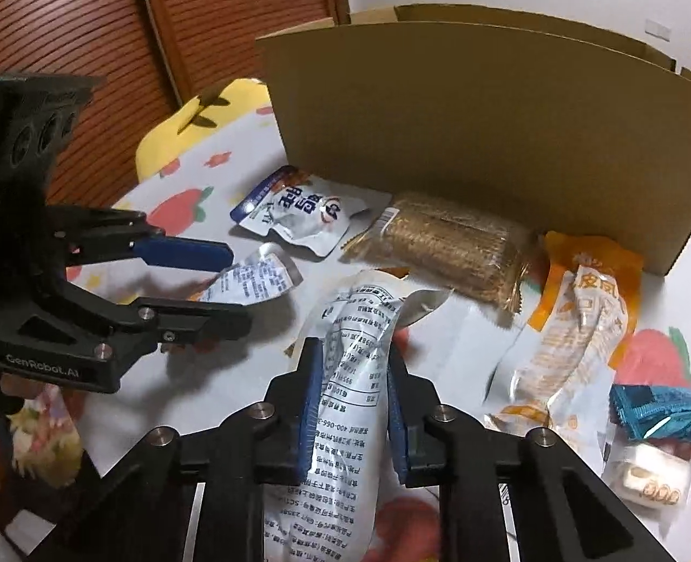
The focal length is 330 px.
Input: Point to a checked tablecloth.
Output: checked tablecloth not found
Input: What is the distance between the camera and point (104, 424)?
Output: roughly 5.5 inches
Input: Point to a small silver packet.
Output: (256, 278)
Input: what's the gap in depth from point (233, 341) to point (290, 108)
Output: roughly 2.0 inches
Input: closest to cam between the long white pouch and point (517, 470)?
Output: point (517, 470)
